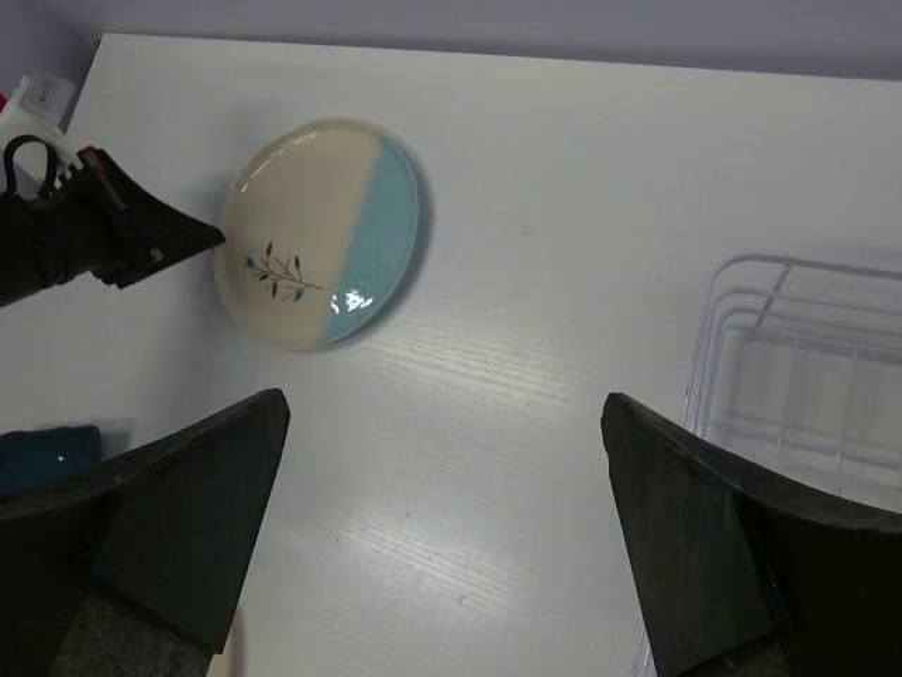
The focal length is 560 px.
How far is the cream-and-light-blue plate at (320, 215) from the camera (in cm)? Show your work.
Real span ~ 20.5 cm
Opposite edges: (265, 337), (371, 124)
Span in the image = sqrt((371 - 265)**2 + (337 - 124)**2) = 238 px
Depth = focal length * real span / span in the image = 560 * 20.5 / 238 = 48.2 cm
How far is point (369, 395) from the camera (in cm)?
43.7
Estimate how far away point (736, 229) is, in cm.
36.8
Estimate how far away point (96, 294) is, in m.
0.56
